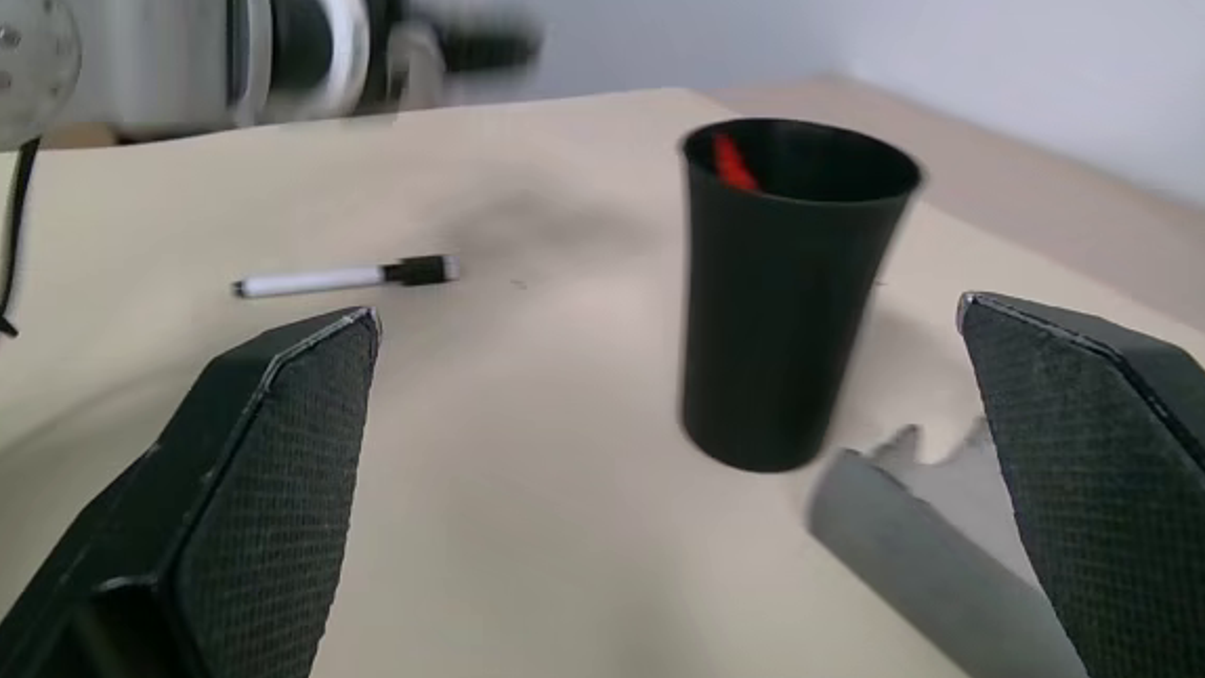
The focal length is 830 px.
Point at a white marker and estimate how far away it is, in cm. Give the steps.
Position in the image: (345, 278)
Endpoints: (233, 292), (457, 267)
Size in pixels = √((457 − 233)² + (292 − 267)²) = 225 px
Physical size ≈ 10.6 cm
Depth = focal length × physical size ÷ size in pixels = 830 × 10.6 ÷ 225 = 39.1 cm
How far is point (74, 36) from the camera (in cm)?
22.9
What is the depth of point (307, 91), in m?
0.291
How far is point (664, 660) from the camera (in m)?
0.237
